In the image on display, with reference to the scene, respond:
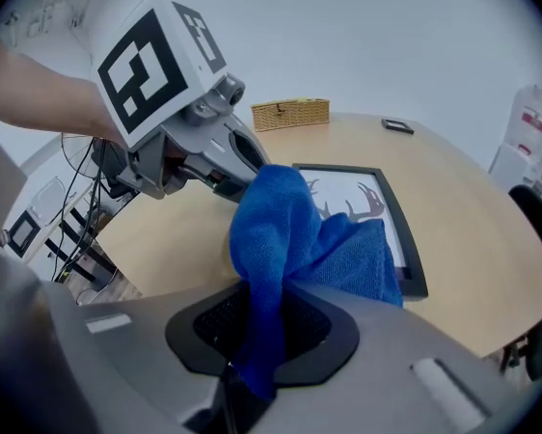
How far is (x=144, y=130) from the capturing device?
0.059 m

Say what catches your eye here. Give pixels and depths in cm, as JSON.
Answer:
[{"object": "blue cloth", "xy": [290, 225], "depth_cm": 10.9}]

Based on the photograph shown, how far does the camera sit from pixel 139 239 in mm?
187

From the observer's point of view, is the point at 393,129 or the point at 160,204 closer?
the point at 160,204

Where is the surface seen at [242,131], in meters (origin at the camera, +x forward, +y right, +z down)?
(0.138, -0.030, -0.090)

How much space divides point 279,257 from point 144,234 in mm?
234

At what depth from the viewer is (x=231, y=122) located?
0.126 metres

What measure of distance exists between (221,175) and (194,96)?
0.200 feet

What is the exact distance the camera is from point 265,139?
425mm

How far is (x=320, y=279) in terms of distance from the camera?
0.359ft

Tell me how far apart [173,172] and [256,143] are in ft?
0.313

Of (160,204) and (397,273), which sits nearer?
(397,273)

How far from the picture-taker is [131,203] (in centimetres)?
27.5

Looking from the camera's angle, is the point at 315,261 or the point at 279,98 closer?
the point at 315,261

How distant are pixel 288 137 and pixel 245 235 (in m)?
0.404

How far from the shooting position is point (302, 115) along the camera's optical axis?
474 millimetres

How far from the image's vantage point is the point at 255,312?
96 millimetres

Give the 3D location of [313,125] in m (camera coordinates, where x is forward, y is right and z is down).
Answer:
(0.482, 0.164, -0.343)
